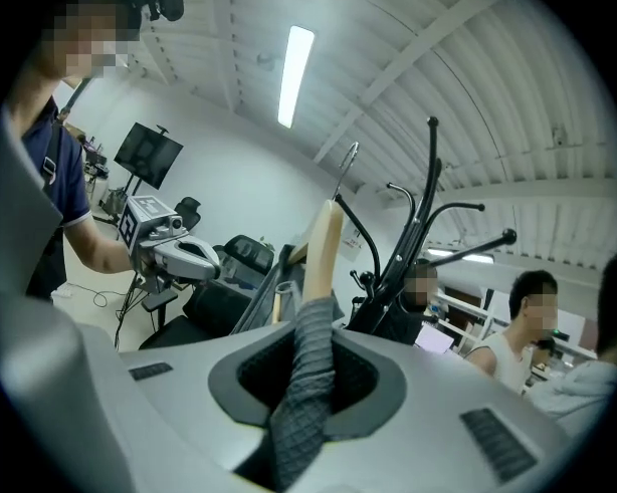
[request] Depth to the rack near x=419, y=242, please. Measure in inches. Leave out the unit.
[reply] 11
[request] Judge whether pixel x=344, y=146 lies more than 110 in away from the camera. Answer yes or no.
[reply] No
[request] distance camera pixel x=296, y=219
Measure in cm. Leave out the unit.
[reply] 238
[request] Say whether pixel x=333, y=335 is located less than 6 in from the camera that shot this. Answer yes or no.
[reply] Yes
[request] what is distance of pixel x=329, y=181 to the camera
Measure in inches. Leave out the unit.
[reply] 97
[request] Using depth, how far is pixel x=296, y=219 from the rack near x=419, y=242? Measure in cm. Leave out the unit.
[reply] 219
